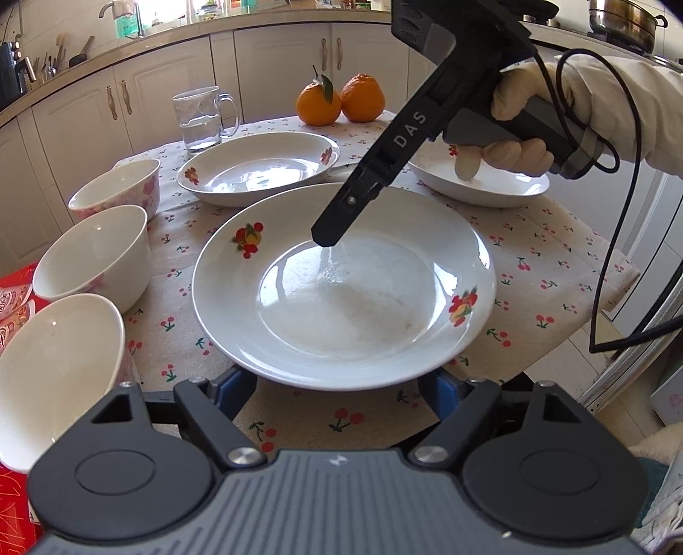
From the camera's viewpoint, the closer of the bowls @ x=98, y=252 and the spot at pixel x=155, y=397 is the spot at pixel x=155, y=397.
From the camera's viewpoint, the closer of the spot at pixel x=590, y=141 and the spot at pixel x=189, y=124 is the spot at pixel x=590, y=141.
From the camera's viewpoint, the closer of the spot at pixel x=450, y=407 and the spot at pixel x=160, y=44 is the spot at pixel x=450, y=407.
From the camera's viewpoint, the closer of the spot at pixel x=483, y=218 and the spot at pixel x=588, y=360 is the spot at pixel x=483, y=218.
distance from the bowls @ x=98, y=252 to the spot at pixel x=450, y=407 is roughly 27.7 cm
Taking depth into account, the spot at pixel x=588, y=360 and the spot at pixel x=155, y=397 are 107.4 cm apart.
